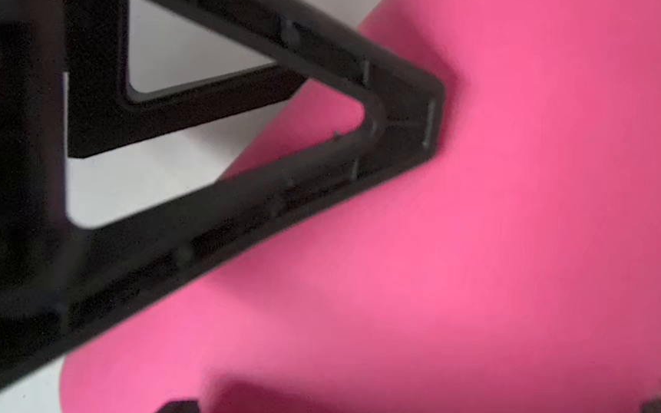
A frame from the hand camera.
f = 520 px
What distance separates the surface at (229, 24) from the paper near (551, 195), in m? Approximately 0.069m
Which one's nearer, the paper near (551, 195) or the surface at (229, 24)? The surface at (229, 24)
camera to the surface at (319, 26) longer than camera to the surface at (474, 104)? No
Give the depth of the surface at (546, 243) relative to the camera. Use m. Approximately 0.102m
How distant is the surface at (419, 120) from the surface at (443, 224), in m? Approximately 0.021m
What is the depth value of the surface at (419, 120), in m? Approximately 0.104m
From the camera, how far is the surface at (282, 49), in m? Approximately 0.087m
